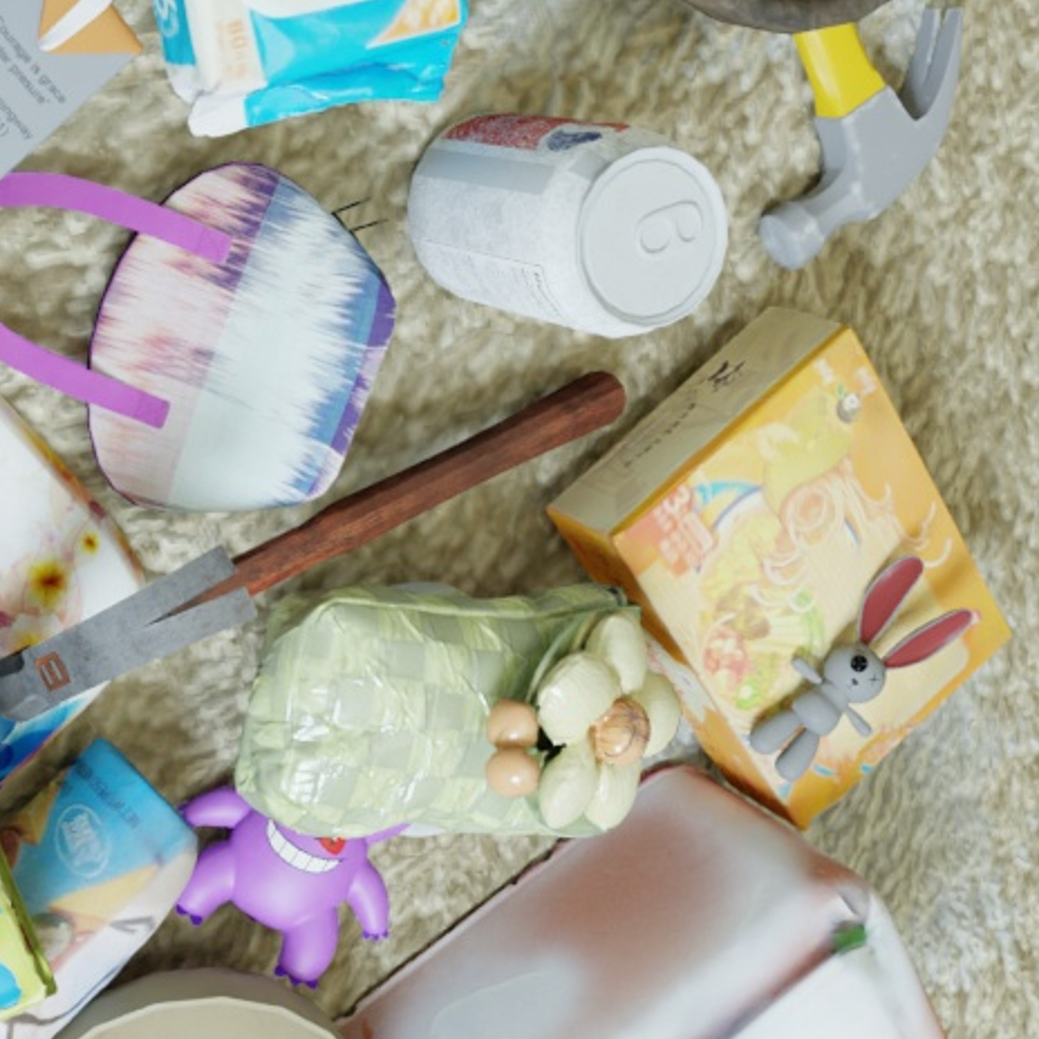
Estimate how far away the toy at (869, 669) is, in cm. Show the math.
Endpoints: (924, 568), (747, 745)
Actual span ≈ 11.2 cm
Span in pixels = √((924 − 747)² + (745 − 568)²) = 250 px
Focal length ≈ 2050 px
Depth = focal length × actual span ÷ span in pixels = 2050 × 11.2 ÷ 250 = 91.8 cm
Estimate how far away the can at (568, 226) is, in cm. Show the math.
Endpoints: (406, 198), (727, 250)
Actual span ≈ 12.8 cm
Span in pixels = √((727 − 406)² + (250 − 198)²) = 325 px
Depth = focal length × actual span ÷ span in pixels = 2050 × 12.8 ÷ 325 = 80.7 cm
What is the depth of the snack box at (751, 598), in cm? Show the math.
Endpoints: (674, 389), (906, 737)
Actual span ≈ 19.4 cm
Span in pixels = √((906 − 674)² + (737 − 389)²) = 418 px
Depth = focal length × actual span ÷ span in pixels = 2050 × 19.4 ÷ 418 = 95.1 cm
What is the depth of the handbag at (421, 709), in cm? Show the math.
Endpoints: (243, 715), (685, 709)
Actual span ≈ 18.1 cm
Span in pixels = √((685 − 243)² + (715 − 709)²) = 442 px
Depth = focal length × actual span ÷ span in pixels = 2050 × 18.1 ÷ 442 = 83.9 cm
